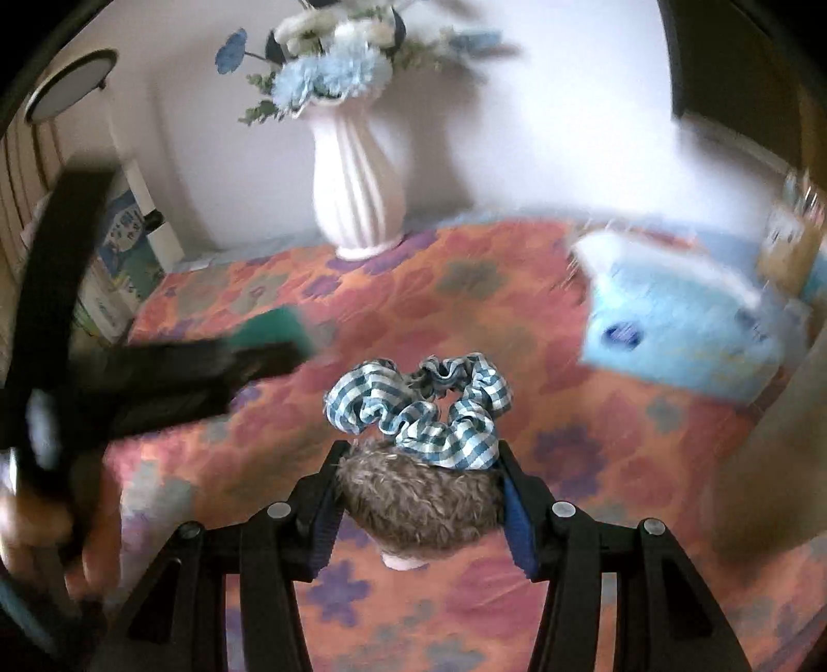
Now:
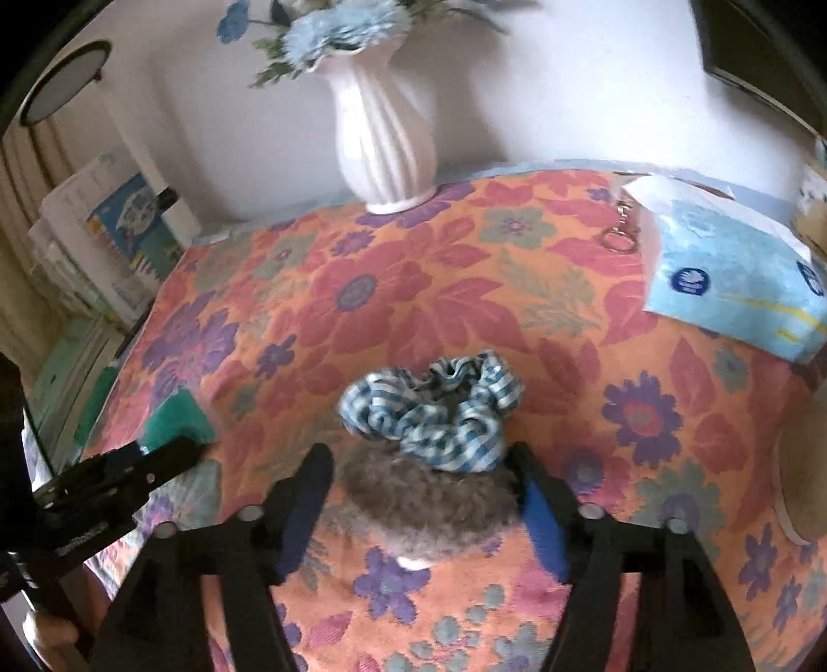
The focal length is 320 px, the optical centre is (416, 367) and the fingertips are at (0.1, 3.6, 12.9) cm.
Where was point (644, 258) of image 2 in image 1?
[585, 313]
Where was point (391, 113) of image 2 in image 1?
[364, 161]
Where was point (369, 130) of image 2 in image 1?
[343, 176]
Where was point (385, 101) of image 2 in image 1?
[360, 149]
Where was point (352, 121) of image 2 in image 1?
[328, 167]
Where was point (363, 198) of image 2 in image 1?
[334, 242]
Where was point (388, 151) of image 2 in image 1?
[359, 198]
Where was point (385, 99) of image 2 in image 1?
[360, 148]
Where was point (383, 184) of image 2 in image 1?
[353, 229]
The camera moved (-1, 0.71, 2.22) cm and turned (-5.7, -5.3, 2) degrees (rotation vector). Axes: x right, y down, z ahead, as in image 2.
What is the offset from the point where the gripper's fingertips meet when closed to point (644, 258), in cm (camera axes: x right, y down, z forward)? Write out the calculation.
Same point in image 1: (585, 313)
Lens distortion: too large to triangulate
Depth by eye ≈ 14.8 cm
Right of the camera ≈ 13.7 cm
Down from the camera ≈ -6.6 cm
From the fingertips = (right, down, depth) − fingertips = (13.7, -6.6, 14.8) − (0.1, 3.6, 12.9) = (13.6, -10.2, 1.9) cm
Between the fingers? no
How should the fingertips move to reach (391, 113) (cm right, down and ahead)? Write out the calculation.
Same point in image 1: (364, 161)
Lens distortion: too large to triangulate
Depth by eye ≈ 20.2 cm
Right of the camera ≈ -2.1 cm
Down from the camera ≈ -21.0 cm
From the fingertips = (right, down, depth) − fingertips = (-2.1, -21.0, 20.2) − (0.1, 3.6, 12.9) = (-2.2, -24.6, 7.3) cm
Between the fingers? no
